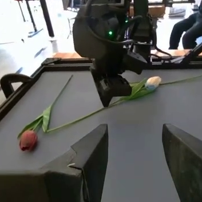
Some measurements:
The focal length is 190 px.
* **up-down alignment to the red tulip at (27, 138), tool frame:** Down 14.7cm
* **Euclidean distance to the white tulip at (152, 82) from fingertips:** 43.3cm
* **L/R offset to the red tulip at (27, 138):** Left 19.8cm
